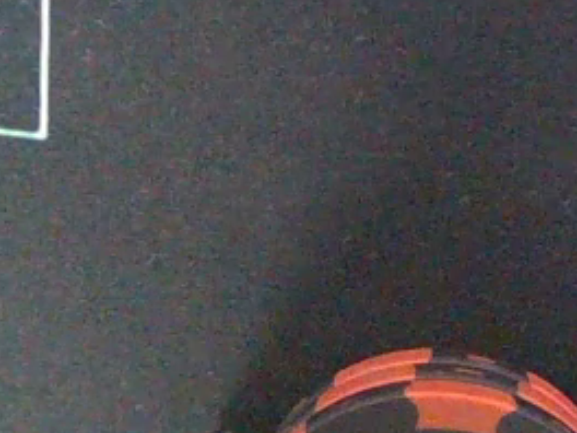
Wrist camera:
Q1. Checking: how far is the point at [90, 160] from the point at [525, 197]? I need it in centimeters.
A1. 4.5 centimeters.

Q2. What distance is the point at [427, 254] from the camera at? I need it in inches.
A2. 3.5 inches.

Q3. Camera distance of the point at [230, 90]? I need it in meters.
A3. 0.089 meters.

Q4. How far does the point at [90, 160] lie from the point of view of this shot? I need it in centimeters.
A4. 9.4 centimeters.

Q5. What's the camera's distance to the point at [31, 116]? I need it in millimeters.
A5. 93 millimeters.

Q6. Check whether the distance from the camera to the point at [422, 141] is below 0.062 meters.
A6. No.

